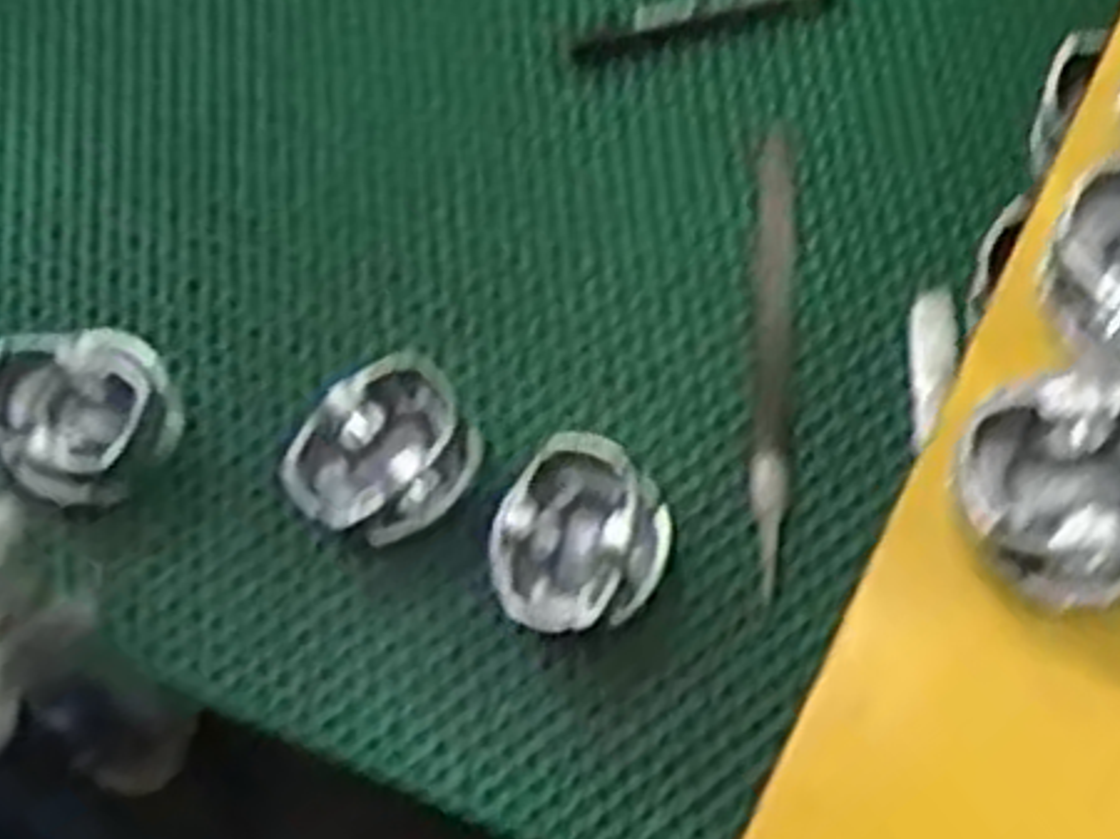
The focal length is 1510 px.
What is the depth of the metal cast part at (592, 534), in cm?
68.9
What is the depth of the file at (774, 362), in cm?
74.2
